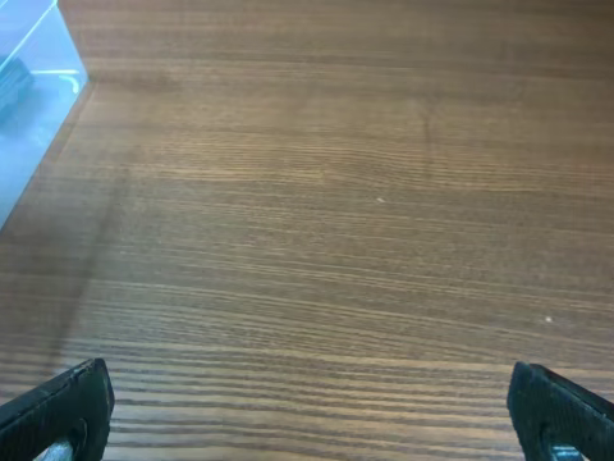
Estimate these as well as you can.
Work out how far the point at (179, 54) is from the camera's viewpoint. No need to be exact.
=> 39 cm
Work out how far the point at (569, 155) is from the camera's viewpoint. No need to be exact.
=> 29 cm
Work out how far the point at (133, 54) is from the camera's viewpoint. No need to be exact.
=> 39 cm
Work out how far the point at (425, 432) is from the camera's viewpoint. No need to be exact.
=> 19 cm
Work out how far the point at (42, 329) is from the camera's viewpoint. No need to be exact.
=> 23 cm
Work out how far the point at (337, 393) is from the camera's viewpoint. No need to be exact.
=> 20 cm
